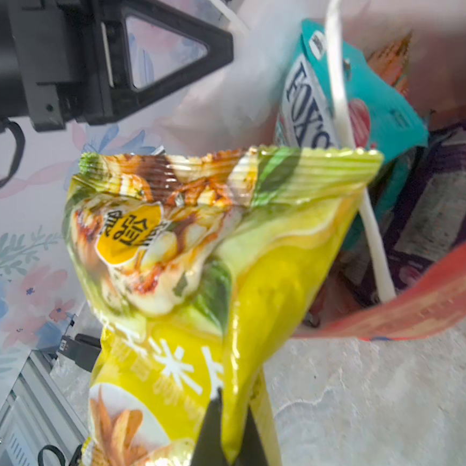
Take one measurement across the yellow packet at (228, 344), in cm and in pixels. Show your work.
Physical size ~ 8.1 cm
Endpoints: (221, 152), (233, 461)
Size in the image = sqrt((233 - 221)**2 + (461 - 152)**2) = 309 px
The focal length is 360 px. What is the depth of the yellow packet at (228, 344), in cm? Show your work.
Distance from the camera = focal length * physical size / size in the image = 360 * 8.1 / 309 = 9.4 cm
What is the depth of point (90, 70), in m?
0.179
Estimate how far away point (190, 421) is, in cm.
10.1
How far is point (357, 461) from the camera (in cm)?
32.5
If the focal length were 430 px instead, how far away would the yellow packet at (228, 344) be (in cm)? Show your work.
Distance from the camera = focal length * physical size / size in the image = 430 * 8.1 / 309 = 11.3 cm
